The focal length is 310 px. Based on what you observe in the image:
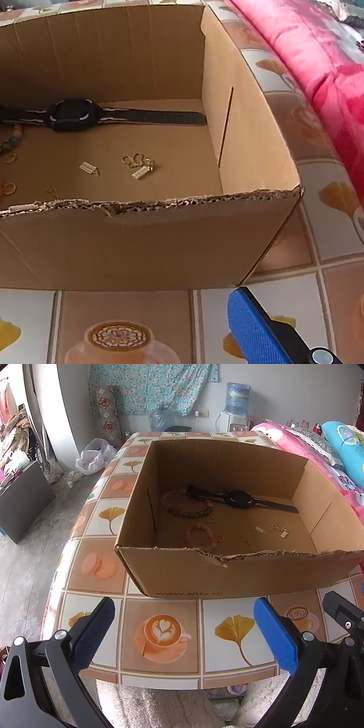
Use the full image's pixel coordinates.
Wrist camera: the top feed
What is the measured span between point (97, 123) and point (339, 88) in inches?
11.45

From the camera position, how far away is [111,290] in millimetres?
203

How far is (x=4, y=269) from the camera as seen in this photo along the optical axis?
16.4cm

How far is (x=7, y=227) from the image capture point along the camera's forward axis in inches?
4.83

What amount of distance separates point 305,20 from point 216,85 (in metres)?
0.299

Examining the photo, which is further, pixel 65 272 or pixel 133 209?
pixel 65 272

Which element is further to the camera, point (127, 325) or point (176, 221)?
point (127, 325)

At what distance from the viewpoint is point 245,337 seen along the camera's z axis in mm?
97

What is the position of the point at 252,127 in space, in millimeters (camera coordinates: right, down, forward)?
(43, -33, 183)

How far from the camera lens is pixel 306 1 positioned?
53.2cm

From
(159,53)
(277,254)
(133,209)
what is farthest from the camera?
(159,53)

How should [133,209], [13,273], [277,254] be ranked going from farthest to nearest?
1. [277,254]
2. [13,273]
3. [133,209]

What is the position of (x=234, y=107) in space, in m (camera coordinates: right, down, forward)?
(0.039, -0.053, 0.215)

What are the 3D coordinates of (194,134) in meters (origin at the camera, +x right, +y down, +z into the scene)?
(0.013, -0.047, 0.306)

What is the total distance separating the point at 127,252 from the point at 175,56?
22.3cm

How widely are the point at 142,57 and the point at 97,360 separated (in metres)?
0.276

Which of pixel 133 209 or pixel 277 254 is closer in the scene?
pixel 133 209

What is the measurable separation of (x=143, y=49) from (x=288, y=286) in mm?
251

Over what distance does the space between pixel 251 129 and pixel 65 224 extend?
0.399ft

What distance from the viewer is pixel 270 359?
3.10 inches

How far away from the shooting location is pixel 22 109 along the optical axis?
12.09 inches

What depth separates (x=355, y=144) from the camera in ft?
0.973

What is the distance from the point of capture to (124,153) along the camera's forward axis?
0.285 meters
